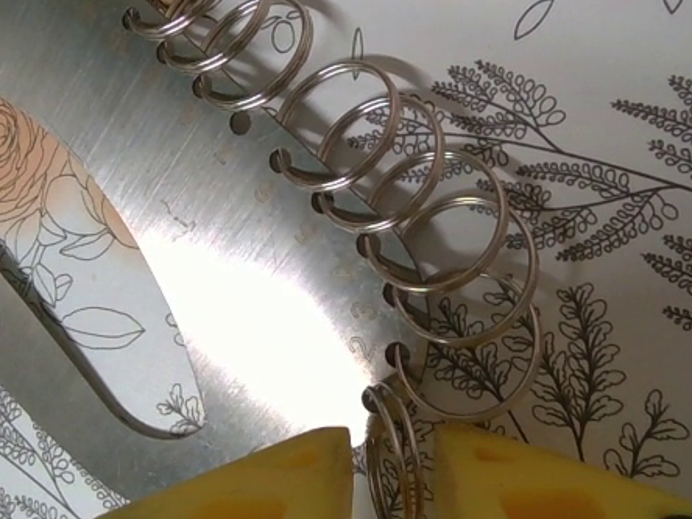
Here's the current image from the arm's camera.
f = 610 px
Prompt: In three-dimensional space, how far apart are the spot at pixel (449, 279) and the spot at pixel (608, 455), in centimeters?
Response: Just about 3.4 cm.

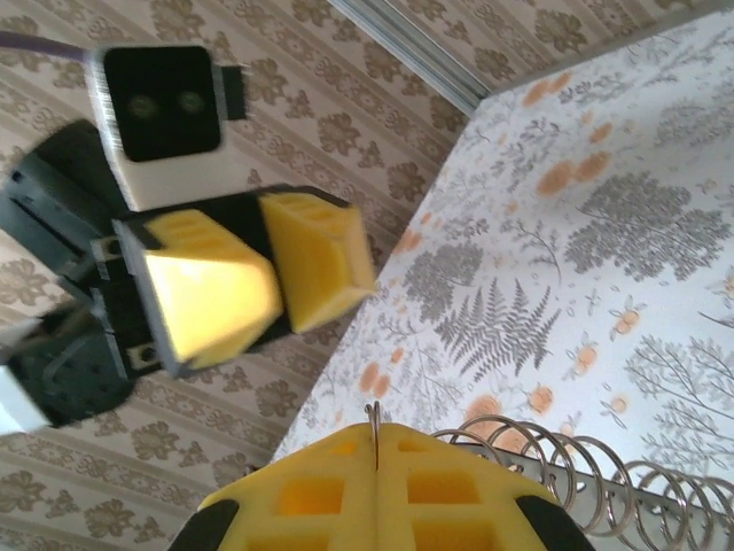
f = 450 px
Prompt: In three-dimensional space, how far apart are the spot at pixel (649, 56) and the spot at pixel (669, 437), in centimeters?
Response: Just about 34.6 cm.

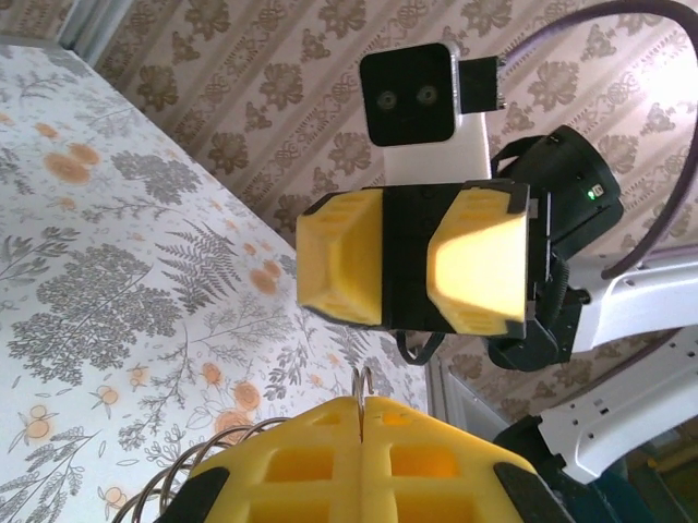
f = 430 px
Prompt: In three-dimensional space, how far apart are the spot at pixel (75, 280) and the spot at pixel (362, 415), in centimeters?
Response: Just about 34.6 cm.

